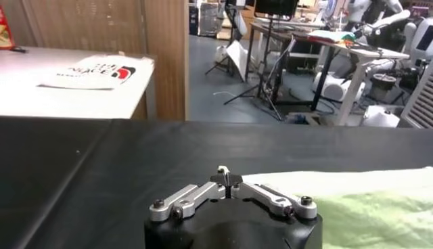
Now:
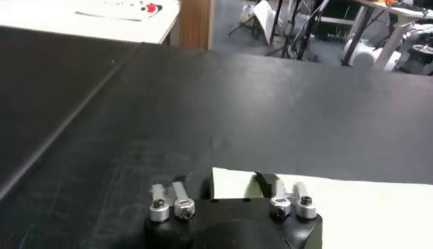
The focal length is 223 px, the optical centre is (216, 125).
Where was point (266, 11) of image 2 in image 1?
[238, 52]
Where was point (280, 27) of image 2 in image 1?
[253, 64]
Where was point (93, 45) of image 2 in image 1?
[56, 130]
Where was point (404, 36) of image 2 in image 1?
[366, 71]
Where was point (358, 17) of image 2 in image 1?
[322, 52]
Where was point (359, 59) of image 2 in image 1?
[330, 90]
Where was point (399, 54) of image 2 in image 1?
[364, 84]
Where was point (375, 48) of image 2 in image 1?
[342, 81]
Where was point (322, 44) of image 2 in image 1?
[294, 77]
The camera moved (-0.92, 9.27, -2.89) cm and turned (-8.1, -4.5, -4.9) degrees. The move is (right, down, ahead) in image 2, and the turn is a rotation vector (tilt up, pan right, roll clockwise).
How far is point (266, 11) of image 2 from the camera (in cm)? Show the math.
Same point in image 1: (238, 52)
Lens distortion: small
Corrected for the turn = (238, 52) rotated by (8.1, 4.5, 4.9) degrees = (266, 17)
Shift in y = 17 - 11 = 6 px, too small to triangulate
Depth ≈ 301.0 cm
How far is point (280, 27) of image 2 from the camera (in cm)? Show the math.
Same point in image 1: (253, 64)
Lens distortion: small
Corrected for the turn = (253, 64) rotated by (8.1, 4.5, 4.9) degrees = (281, 32)
Shift in y = 32 - 27 = 5 px, too small to triangulate
Depth ≈ 327.4 cm
